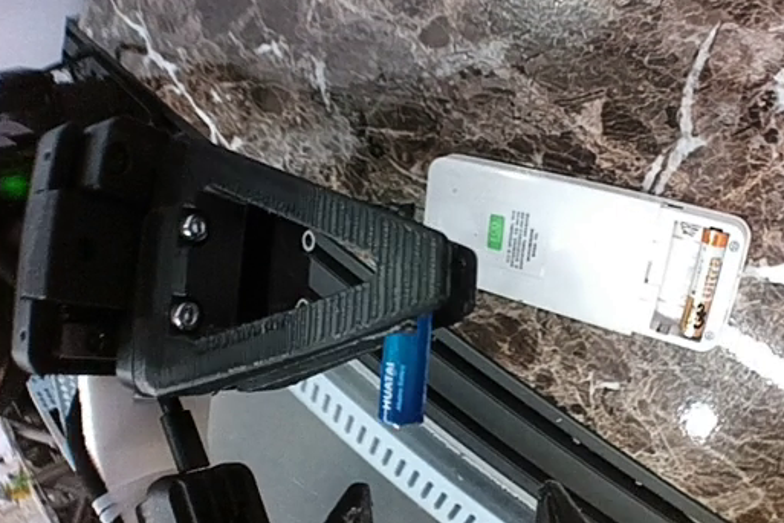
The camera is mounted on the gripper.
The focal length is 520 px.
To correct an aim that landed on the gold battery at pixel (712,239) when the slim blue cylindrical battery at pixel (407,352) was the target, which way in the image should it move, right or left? left
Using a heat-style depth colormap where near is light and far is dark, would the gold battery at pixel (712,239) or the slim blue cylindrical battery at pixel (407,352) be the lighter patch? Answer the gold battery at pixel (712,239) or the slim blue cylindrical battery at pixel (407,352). the slim blue cylindrical battery
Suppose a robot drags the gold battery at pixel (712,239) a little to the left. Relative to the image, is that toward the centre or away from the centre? toward the centre
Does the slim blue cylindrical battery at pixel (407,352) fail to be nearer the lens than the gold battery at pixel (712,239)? no
